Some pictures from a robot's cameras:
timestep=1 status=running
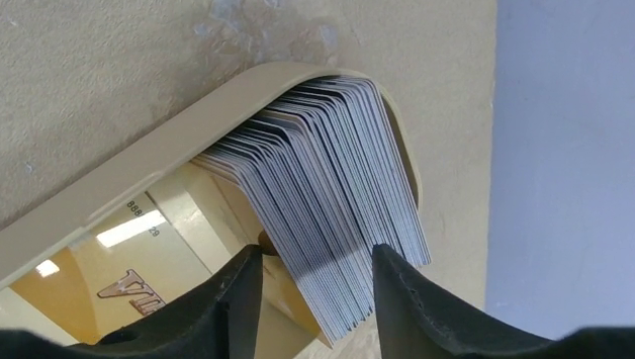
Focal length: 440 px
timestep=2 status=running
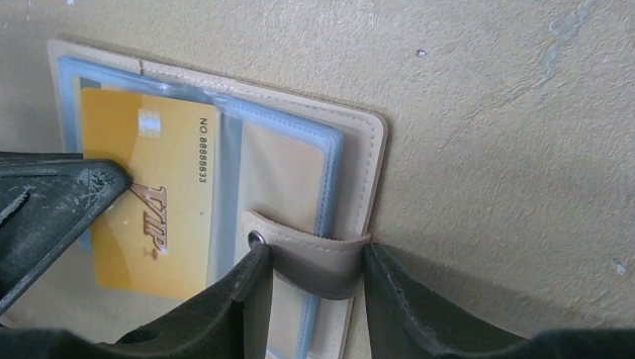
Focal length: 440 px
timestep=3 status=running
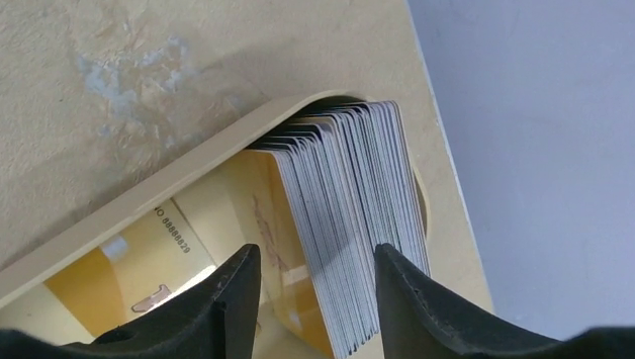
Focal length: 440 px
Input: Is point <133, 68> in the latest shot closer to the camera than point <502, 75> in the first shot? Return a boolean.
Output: true
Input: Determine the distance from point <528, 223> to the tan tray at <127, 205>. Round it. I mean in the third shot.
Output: 27cm
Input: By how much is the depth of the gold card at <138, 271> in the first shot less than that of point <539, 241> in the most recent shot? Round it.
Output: 14cm
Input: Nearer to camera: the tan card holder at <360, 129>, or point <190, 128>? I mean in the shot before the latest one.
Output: the tan card holder at <360, 129>
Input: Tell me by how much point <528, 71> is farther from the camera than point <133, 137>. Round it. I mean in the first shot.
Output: 12cm
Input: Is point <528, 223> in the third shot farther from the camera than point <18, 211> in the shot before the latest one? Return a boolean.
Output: true
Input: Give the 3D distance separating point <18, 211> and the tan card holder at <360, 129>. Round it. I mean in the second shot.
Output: 13cm
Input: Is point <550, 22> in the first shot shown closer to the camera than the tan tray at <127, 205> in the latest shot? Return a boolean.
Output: false
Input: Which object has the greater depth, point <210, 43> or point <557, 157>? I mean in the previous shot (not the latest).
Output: point <210, 43>
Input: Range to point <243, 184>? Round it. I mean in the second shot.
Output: 16cm
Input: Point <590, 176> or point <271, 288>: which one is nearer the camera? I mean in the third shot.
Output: point <271, 288>
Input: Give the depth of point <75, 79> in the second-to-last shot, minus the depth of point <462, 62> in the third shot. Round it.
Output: -9cm
